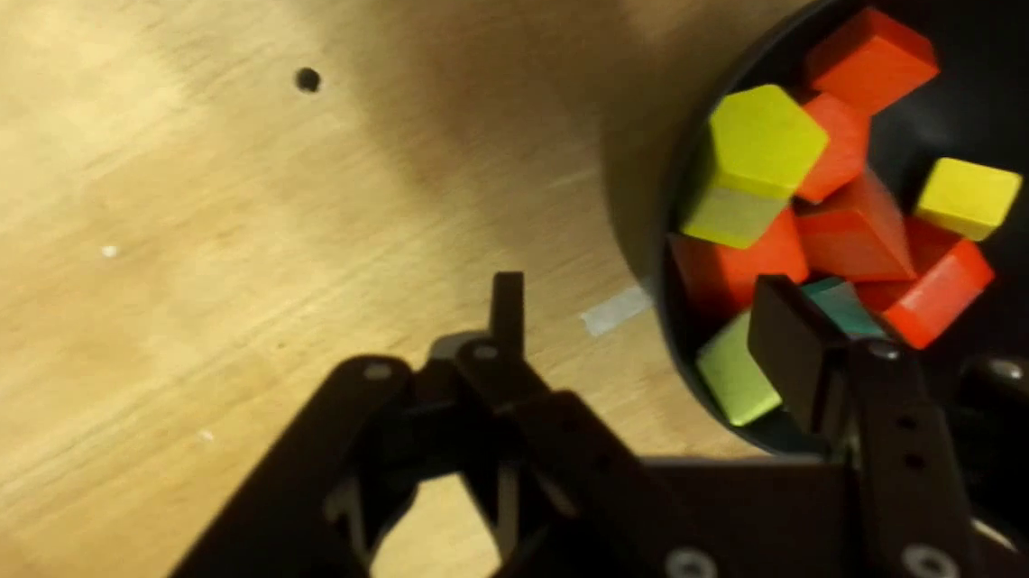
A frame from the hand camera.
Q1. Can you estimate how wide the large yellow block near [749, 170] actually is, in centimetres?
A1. 2.9 centimetres

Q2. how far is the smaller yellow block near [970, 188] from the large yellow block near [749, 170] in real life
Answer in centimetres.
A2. 11.1 centimetres

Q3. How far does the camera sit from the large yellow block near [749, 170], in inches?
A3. 7.8 inches

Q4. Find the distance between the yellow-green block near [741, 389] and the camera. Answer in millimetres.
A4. 233 millimetres

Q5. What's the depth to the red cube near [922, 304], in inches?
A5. 9.8 inches

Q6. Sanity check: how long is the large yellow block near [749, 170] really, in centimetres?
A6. 5.2 centimetres

